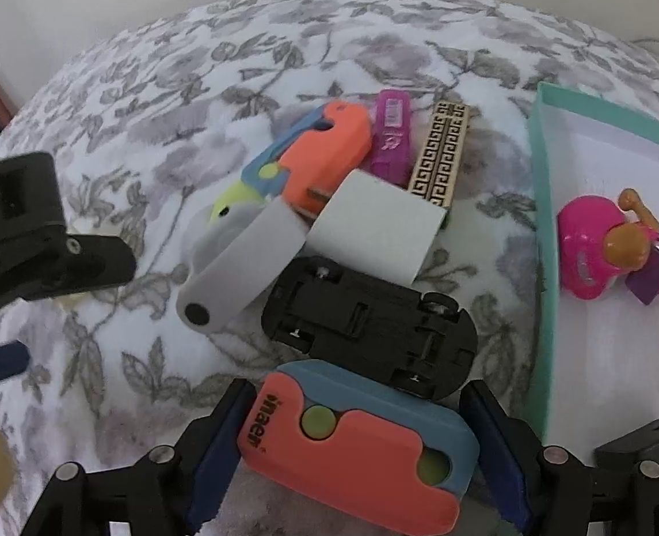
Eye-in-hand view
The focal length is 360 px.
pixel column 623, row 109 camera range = 14.3 centimetres
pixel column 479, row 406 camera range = 9.5 centimetres
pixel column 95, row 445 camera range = 13.5 centimetres
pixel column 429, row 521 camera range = 8.0 centimetres
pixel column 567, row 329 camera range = 12.3 centimetres
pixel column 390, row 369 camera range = 11.2 centimetres
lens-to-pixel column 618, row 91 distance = 19.1 centimetres
